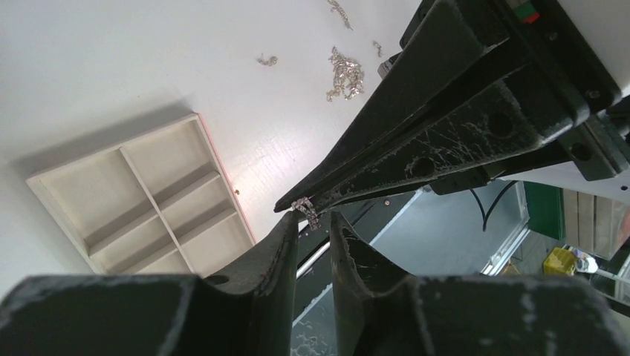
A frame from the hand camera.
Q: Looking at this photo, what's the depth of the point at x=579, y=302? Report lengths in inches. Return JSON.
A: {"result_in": 1.3}
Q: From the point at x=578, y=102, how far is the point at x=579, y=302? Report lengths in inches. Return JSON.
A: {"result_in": 2.9}
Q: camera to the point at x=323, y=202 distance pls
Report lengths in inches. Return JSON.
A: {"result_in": 5.8}
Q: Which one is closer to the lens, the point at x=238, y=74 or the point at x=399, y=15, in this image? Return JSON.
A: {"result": "point at x=238, y=74"}
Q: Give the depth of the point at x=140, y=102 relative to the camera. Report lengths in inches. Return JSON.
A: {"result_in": 13.5}
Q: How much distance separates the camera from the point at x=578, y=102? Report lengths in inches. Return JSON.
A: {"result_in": 3.3}
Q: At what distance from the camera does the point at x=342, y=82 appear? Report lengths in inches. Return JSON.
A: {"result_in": 18.8}
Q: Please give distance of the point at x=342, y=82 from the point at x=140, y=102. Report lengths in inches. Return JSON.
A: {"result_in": 10.7}
